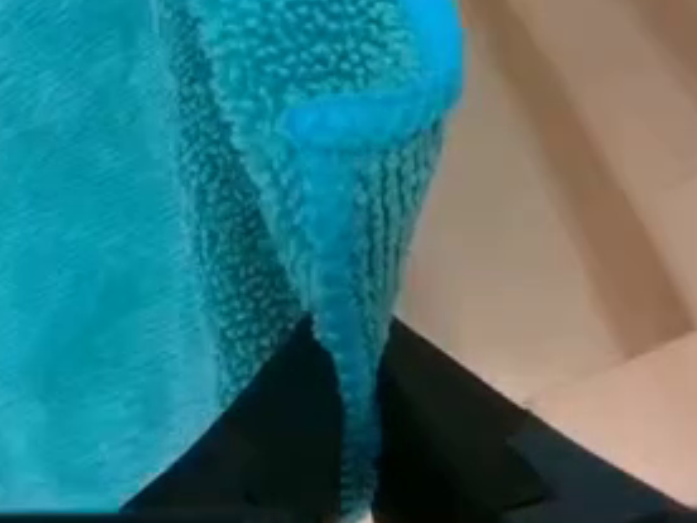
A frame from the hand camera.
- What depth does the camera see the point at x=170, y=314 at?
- 193 mm, roughly.
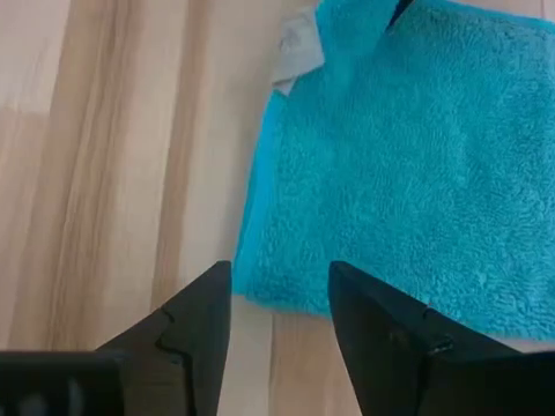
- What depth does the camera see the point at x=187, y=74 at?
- 142 mm, roughly.
